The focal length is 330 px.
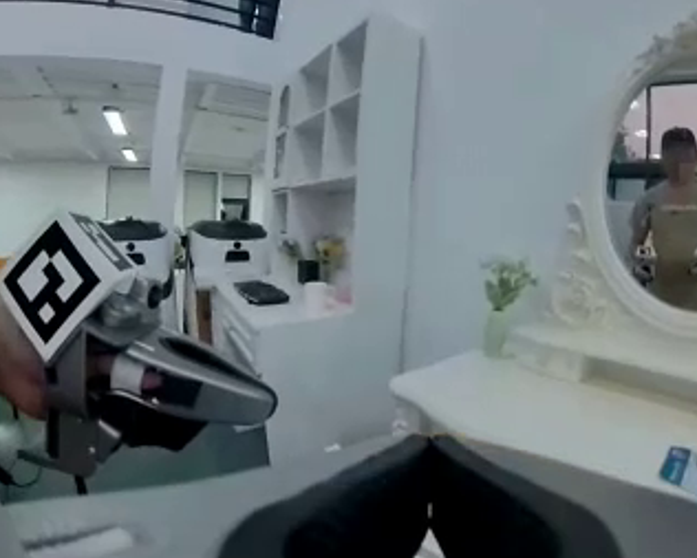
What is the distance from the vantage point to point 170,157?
2.672m

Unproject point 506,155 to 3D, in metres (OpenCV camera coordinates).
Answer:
(0.469, -0.384, 0.902)

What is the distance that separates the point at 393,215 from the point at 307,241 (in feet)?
2.280

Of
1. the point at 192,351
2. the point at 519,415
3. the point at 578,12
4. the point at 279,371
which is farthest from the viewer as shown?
the point at 279,371

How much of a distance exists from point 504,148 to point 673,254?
0.583m

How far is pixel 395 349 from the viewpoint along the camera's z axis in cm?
140.1

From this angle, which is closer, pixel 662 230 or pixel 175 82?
pixel 662 230

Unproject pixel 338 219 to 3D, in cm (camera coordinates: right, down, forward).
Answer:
(-5.8, -31.7, 179.1)

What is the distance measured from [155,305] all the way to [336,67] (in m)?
1.457

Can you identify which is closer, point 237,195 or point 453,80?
point 453,80

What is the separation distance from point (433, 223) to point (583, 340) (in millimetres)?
712

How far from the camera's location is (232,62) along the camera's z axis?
9.126 feet

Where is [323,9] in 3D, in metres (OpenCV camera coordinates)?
(-0.270, -1.874, 2.007)

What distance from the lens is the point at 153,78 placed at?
105.12 inches

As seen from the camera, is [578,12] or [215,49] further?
[215,49]

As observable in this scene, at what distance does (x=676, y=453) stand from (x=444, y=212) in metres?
0.995

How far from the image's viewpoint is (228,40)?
2728 millimetres

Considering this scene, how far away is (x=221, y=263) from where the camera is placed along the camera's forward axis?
7.551 feet

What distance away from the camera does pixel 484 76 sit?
948 millimetres

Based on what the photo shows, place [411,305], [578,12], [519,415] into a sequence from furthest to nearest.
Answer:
[411,305], [578,12], [519,415]

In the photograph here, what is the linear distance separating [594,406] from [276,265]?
1.760 m

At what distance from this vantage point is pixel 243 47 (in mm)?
2802

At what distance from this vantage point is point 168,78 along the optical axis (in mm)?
2538
